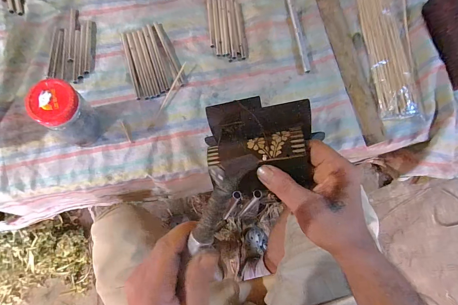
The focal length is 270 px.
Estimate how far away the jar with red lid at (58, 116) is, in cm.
39.3
